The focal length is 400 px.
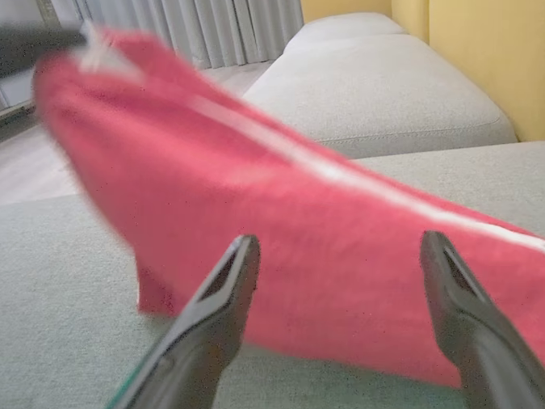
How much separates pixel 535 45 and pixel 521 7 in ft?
0.29

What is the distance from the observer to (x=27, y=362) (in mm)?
273

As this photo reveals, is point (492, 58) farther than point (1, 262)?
Yes

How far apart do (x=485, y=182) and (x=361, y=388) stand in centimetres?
24.4

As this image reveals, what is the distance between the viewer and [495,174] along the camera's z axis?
369 mm

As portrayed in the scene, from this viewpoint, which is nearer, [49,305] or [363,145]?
[49,305]

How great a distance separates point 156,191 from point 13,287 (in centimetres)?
22.0

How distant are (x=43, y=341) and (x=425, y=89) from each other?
68.7 centimetres

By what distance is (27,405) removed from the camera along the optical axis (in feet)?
0.80

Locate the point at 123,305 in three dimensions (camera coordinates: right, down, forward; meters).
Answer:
(-0.106, 0.074, 0.304)

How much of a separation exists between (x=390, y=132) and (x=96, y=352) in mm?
510

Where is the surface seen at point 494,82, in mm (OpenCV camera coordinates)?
(439, -245, 738)

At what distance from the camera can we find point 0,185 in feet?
6.05

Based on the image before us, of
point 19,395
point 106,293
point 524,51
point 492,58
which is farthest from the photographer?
point 492,58

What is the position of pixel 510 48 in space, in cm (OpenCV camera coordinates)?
(42.5, -28.2, 66.1)

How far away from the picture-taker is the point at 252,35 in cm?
357.9

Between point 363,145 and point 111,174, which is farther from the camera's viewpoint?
point 363,145

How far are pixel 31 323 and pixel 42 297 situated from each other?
0.097ft

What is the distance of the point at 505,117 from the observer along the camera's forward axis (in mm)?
630

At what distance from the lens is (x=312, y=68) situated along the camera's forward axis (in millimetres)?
1017

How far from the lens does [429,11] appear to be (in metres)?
1.43

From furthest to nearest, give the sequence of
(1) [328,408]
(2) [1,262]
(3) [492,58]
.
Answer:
(3) [492,58] → (2) [1,262] → (1) [328,408]

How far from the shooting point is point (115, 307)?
305 millimetres
